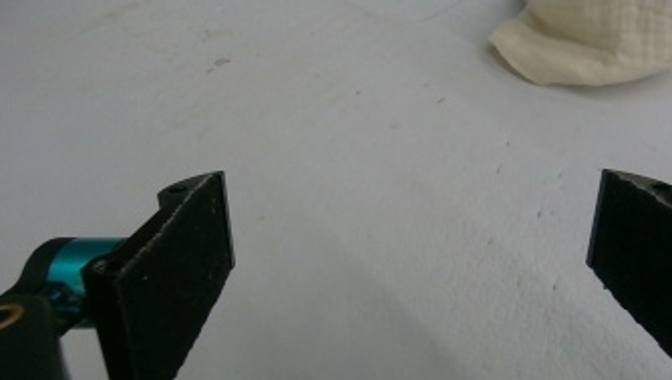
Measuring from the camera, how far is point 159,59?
0.845ft

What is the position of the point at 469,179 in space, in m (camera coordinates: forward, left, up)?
(0.192, -0.060, 0.005)

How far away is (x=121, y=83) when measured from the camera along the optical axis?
24.5cm

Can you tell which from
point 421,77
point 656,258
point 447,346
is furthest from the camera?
point 421,77

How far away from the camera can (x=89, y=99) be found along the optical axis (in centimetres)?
23.7

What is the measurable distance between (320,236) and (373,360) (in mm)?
52

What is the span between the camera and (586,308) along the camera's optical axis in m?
0.15

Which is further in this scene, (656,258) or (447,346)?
(447,346)

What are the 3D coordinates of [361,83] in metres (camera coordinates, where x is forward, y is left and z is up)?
(0.238, -0.014, 0.058)

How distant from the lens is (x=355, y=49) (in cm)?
25.9

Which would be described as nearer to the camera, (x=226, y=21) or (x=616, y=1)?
(x=616, y=1)

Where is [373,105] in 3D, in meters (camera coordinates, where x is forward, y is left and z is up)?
(0.226, -0.020, 0.044)

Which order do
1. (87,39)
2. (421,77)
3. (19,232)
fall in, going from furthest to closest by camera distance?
(87,39) > (421,77) > (19,232)

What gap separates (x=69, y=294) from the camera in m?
0.07

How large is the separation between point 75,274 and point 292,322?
9.2 cm

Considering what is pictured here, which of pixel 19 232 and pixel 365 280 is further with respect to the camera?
pixel 19 232

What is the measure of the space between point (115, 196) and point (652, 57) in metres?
0.27

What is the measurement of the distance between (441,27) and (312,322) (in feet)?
0.67

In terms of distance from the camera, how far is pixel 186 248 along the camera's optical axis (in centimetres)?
8.3

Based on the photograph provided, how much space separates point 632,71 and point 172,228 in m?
0.23

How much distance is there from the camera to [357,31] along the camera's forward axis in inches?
10.65

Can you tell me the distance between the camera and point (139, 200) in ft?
0.63

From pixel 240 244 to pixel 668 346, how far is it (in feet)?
0.46
